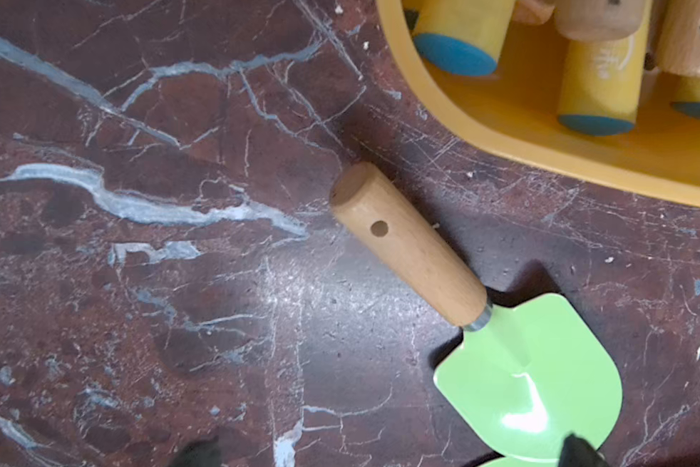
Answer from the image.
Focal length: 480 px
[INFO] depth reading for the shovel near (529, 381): 228 millimeters
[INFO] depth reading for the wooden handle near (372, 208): 165 millimeters
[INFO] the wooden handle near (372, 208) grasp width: 21 millimeters
